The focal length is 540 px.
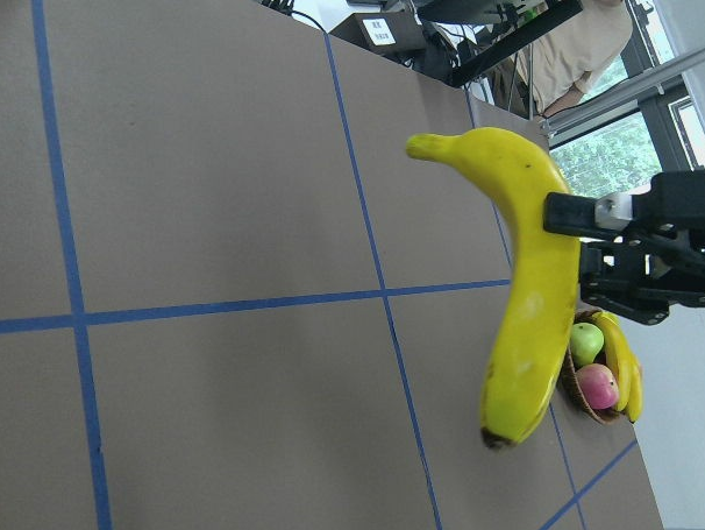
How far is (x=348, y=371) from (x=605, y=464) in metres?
0.73

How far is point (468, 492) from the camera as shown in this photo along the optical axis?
735 millimetres

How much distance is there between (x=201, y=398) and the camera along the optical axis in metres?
0.49

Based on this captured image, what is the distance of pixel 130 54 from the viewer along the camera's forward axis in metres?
0.54

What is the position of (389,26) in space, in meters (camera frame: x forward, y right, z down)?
(1.024, 0.070, -0.453)

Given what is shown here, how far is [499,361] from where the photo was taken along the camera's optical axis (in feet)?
1.01

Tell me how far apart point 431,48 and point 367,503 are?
93.4cm

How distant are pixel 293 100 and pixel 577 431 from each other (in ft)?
2.63

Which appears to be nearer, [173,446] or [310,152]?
[173,446]

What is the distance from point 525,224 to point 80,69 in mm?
421

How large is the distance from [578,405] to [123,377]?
898mm

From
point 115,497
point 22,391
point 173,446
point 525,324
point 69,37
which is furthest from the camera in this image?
point 69,37

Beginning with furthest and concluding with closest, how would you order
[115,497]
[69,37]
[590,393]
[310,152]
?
[590,393] → [310,152] → [69,37] → [115,497]

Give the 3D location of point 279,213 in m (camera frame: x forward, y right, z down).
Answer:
(0.625, -0.084, -0.059)

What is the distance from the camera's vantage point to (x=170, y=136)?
544 millimetres

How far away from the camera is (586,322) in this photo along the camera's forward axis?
1114mm

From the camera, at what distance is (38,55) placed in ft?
1.53

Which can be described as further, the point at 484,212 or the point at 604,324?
the point at 604,324

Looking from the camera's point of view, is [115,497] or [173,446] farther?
[173,446]

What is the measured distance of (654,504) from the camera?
1.21 metres

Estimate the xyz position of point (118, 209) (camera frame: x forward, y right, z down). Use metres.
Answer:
(0.481, -0.209, -0.050)

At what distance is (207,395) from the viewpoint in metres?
0.49

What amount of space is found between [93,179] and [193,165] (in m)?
0.11
